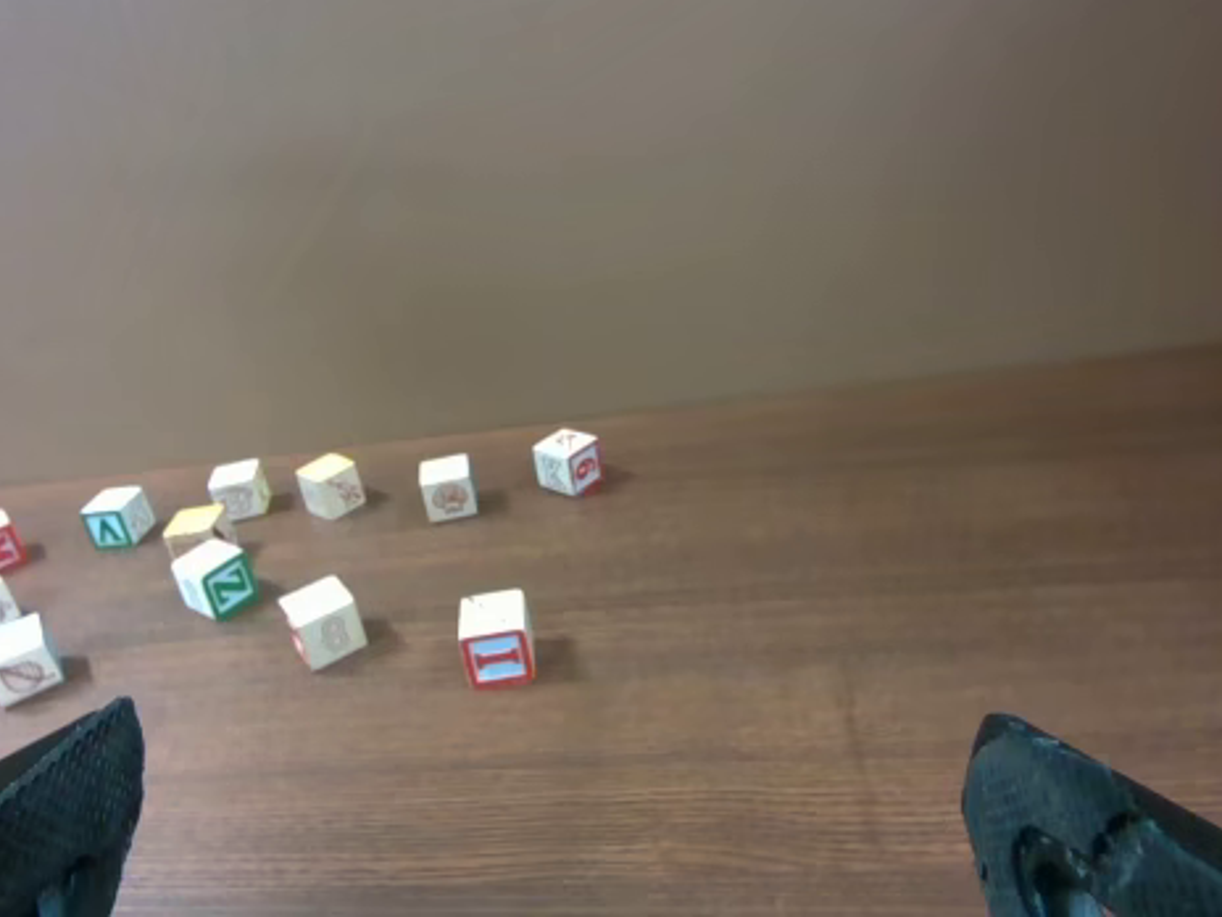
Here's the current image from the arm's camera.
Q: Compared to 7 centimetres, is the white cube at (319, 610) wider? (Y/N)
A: N
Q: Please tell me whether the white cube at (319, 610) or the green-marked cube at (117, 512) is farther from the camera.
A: green-marked cube
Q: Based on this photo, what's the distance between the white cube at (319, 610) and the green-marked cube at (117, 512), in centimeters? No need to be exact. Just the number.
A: 23
